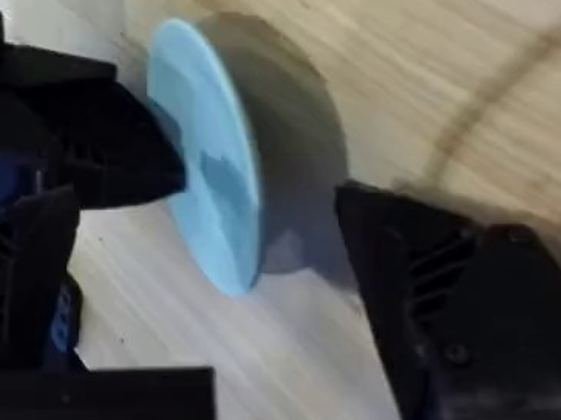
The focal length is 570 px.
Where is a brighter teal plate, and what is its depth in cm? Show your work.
Position in the image: (193, 99)
Endpoints: (183, 22), (235, 294)
Span in pixels = sqrt((235 - 183)^2 + (294 - 22)^2) = 277 px
True span: about 10.9 cm
Depth = focal length * true span / span in pixels = 570 * 10.9 / 277 = 22.4 cm
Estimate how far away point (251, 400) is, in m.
0.286
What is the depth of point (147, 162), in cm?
25.2
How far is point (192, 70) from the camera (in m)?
0.225
